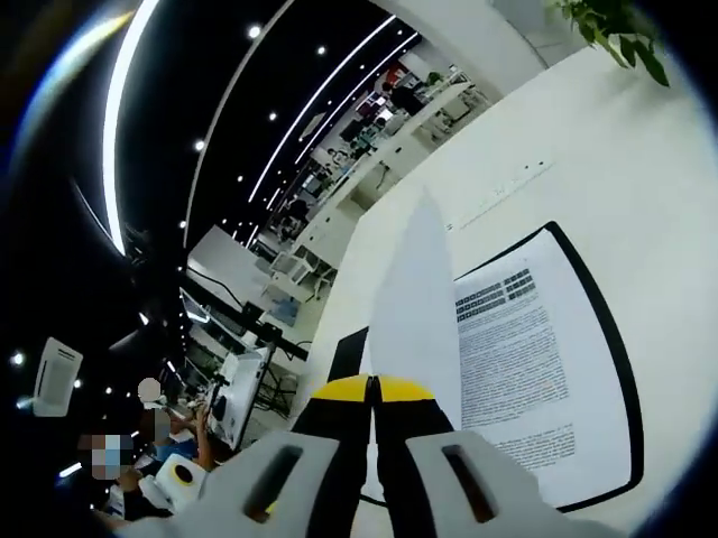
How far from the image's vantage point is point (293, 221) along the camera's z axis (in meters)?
4.969

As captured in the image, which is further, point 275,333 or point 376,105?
point 376,105

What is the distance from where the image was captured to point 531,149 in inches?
13.80

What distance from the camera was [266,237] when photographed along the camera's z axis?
5337 millimetres

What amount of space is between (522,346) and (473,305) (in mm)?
94

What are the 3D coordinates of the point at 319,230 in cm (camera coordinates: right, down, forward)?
(-58.8, -53.5, 276.6)

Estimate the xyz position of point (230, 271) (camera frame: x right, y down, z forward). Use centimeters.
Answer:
(-272.4, -6.1, 412.7)

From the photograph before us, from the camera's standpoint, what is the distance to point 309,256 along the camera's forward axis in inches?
128.18

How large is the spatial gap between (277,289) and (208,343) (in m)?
2.851

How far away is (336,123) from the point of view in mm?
5346

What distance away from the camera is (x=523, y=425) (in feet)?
0.460

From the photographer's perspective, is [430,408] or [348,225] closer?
[430,408]

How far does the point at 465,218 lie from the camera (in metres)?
0.424

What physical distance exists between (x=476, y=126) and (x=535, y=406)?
34.44 inches

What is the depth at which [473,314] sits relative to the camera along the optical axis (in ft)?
0.887

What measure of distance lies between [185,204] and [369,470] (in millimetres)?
4300

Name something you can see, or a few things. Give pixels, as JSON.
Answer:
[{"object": "page", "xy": [415, 291]}]

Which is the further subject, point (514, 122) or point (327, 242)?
point (327, 242)
